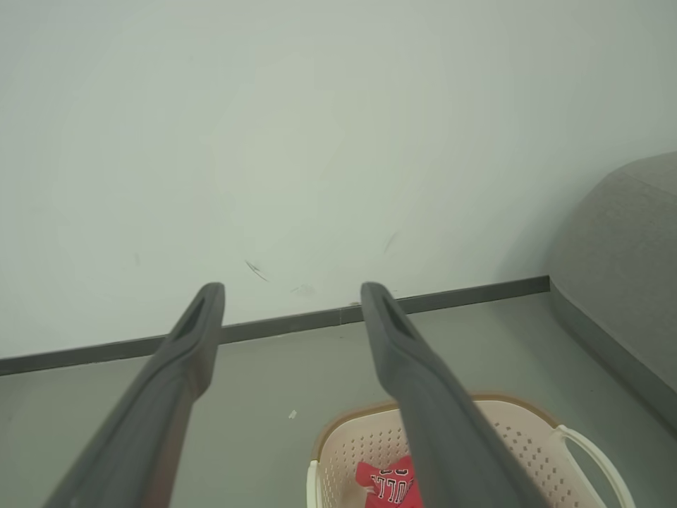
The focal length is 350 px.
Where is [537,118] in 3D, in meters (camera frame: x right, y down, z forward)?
(0.320, -0.220, 0.586)

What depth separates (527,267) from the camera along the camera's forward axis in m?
0.78

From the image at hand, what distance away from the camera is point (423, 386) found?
76mm

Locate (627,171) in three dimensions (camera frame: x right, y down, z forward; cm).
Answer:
(43.3, -12.5, 55.3)

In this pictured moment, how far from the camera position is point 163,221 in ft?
1.83

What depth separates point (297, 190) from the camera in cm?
57.7

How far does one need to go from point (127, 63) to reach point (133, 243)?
28.7cm

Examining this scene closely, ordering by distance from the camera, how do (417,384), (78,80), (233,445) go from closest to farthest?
(417,384)
(78,80)
(233,445)

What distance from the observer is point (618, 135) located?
2.070 ft

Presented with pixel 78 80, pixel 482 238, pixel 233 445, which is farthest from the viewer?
pixel 482 238

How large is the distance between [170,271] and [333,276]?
0.31 metres

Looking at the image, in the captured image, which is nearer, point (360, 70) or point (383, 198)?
point (360, 70)

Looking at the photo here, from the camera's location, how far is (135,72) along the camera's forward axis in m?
0.43

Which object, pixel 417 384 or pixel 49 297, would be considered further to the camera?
pixel 49 297

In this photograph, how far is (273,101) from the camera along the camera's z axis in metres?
0.49

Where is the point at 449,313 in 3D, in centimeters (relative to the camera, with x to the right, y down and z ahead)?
(23.5, 12.8, 77.8)

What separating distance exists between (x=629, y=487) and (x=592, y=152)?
0.52m

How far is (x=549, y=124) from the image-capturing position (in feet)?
1.96

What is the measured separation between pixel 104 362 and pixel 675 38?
46.02 inches

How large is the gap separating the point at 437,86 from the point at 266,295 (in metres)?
0.47

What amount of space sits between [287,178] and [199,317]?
0.49 metres

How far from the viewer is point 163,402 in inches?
2.65

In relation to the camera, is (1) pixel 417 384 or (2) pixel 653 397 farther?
(2) pixel 653 397
